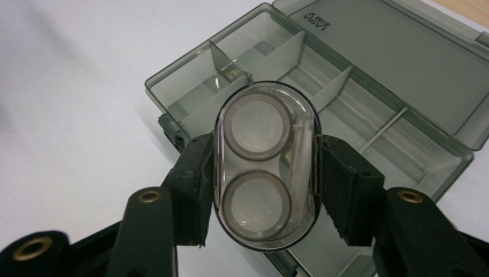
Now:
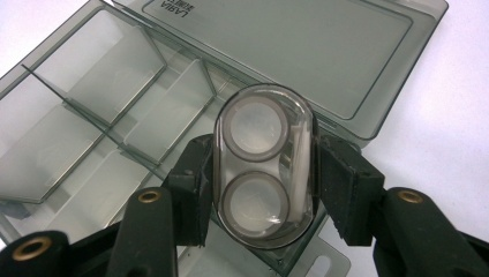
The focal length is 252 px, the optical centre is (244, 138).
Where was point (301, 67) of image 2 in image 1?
[411, 89]
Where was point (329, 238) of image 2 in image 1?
hidden
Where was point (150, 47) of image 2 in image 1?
[299, 49]
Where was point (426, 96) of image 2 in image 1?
out of view
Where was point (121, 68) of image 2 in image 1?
[279, 60]
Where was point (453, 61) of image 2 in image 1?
out of view
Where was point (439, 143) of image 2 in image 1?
out of view
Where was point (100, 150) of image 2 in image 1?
hidden
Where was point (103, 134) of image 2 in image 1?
hidden
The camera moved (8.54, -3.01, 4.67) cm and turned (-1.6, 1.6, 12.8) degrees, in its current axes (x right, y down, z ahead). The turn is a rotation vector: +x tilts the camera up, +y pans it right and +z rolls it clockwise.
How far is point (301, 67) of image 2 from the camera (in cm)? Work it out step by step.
Same point in image 1: (411, 89)
Lens distortion: small
With the camera's turn undone = (411, 89) rotated by (1.6, -1.6, -12.8) degrees = (387, 48)
Disparity in x = 387 - 301 = 86 px
Pixels from centre = 387 - 244 = 143 px
Depth = (focal length · move right - pixels from centre · move ahead) / disparity = (252 · 8.54 - 143 · 4.67) / 86 = (2152.08 - 667.81) / 86 = 1484.27 / 86 = 17.3 cm
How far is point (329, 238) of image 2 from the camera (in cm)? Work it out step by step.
Same point in image 1: hidden, so can't triangulate
Depth ≈ 13.6 cm
